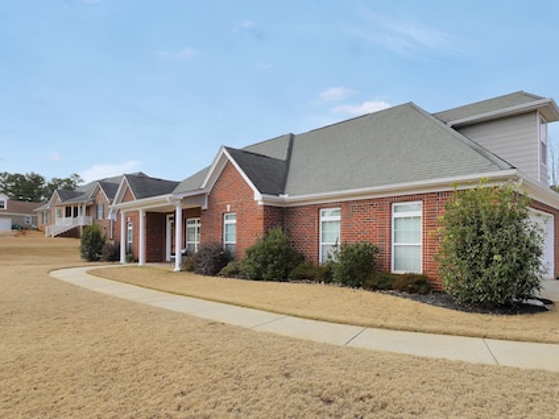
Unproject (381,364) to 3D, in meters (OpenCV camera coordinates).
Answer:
(1.25, 1.89, 4.17)

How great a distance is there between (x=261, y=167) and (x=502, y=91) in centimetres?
1090

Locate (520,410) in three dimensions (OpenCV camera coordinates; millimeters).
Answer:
(2146, 1796, 2879)

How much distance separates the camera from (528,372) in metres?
3.76

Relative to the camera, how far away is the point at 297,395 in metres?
3.39

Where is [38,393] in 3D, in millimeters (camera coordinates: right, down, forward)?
(-2355, 1842, 3823)

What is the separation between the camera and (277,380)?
3802mm

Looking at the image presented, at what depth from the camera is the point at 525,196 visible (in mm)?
7025

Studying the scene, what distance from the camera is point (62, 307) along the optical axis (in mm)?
8253

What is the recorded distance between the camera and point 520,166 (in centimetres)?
1144

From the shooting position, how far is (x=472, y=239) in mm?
7090

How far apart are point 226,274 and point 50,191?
69783 mm

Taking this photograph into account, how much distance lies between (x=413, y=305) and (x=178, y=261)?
453 inches

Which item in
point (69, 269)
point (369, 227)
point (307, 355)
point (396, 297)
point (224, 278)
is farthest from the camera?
point (69, 269)

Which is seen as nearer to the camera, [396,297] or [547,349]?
[547,349]

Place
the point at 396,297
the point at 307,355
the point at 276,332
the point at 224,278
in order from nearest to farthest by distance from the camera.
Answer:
the point at 307,355, the point at 276,332, the point at 396,297, the point at 224,278

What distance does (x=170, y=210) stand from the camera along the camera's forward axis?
2048 centimetres

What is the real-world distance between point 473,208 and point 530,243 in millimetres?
1307

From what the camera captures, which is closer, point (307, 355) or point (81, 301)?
point (307, 355)

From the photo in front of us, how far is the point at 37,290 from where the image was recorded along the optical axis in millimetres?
10720

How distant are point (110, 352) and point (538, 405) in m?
5.02

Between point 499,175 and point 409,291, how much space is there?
144 inches

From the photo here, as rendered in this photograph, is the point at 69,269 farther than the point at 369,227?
Yes
